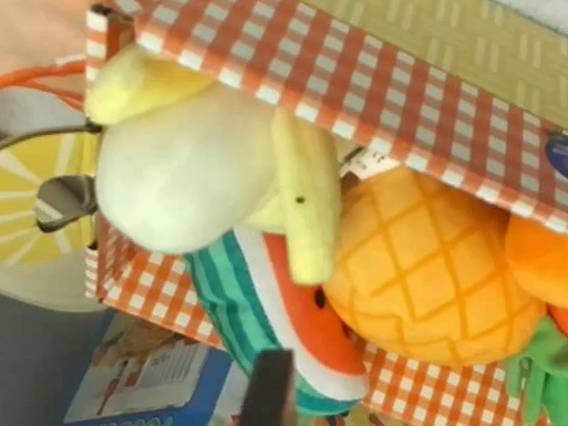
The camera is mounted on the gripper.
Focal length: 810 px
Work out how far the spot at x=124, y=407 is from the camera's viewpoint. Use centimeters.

46.6 centimeters.

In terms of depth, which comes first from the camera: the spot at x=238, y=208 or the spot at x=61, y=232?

The spot at x=238, y=208.

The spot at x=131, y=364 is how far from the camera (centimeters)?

49.1 centimeters.

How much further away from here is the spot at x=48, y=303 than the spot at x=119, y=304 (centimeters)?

21.2 centimeters.

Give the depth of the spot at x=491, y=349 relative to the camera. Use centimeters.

31.5 centimeters.

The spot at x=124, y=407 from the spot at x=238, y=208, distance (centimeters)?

27.2 centimeters.

